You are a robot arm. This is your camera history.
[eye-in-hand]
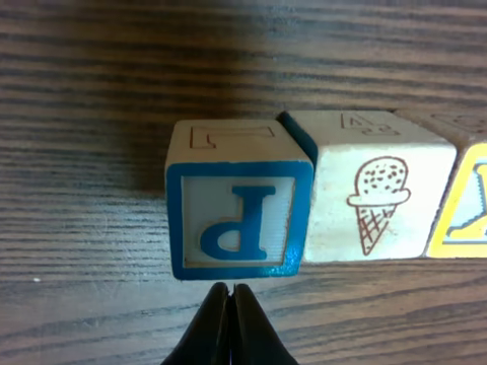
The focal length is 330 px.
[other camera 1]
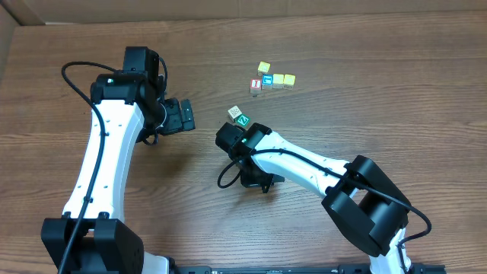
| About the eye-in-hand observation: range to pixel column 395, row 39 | 9cm. |
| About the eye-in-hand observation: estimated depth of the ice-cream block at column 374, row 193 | 7cm. |
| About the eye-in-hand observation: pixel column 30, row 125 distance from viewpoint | 8cm. |
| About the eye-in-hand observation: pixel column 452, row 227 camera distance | 8cm. |
